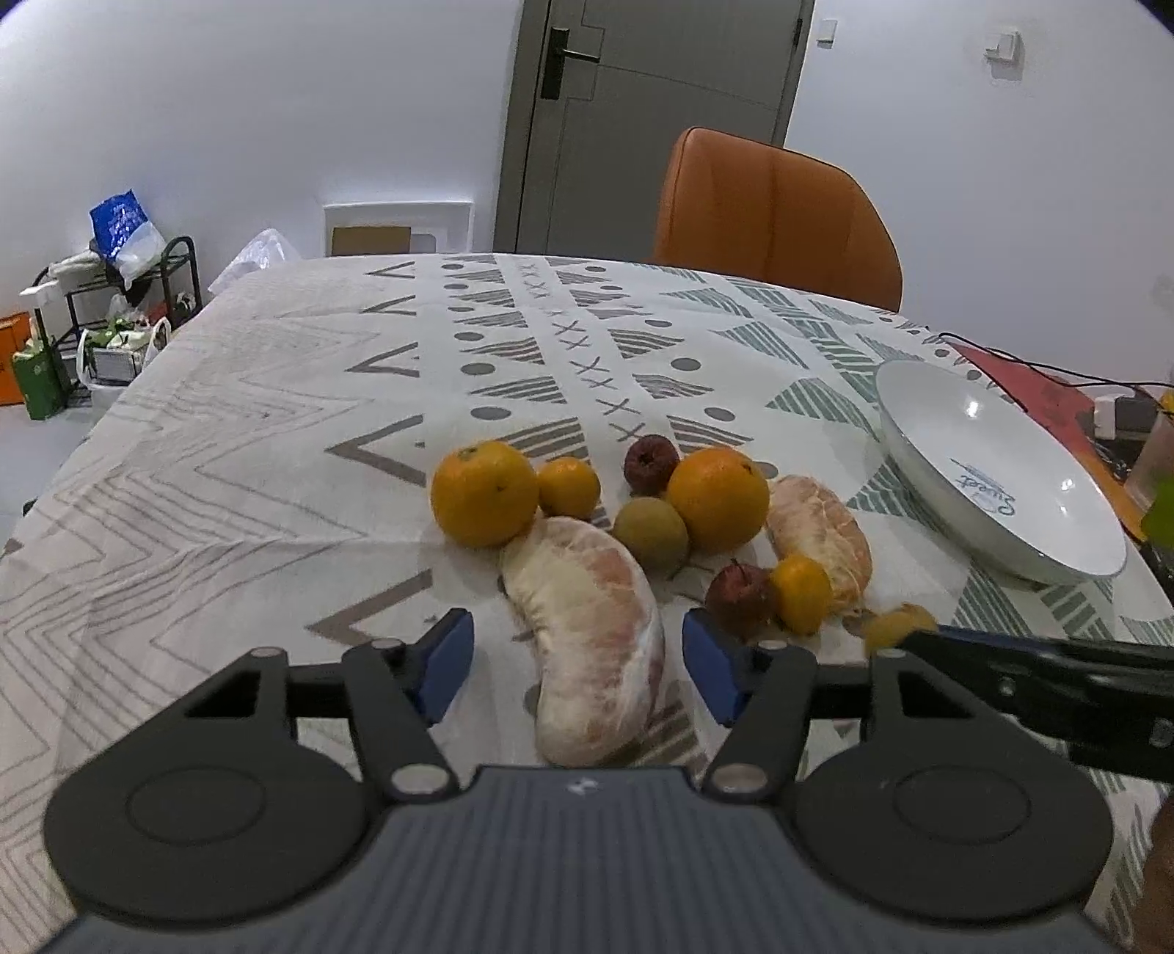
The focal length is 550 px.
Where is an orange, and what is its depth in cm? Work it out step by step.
Pixel: (483, 494)
Opposite edges: (432, 508), (538, 482)
Apparent span = √((538 − 432)² + (508 − 482)²) = 109 px
True span ≈ 3.8 cm
Distance = focal length × true span / apparent span = 550 × 3.8 / 109 = 19.2 cm
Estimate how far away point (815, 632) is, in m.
0.184
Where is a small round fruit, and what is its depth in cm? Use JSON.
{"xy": [800, 584], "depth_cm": 18.0}
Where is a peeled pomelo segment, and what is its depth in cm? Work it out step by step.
Pixel: (580, 591)
Opposite edges: (538, 647), (660, 622)
Apparent span = √((660 − 538)² + (647 − 622)²) = 125 px
True span ≈ 3.7 cm
Distance = focal length × true span / apparent span = 550 × 3.7 / 125 = 16.3 cm
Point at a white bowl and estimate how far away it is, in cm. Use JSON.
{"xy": [1000, 481], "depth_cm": 29.0}
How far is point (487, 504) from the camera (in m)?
0.180
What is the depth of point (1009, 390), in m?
0.477
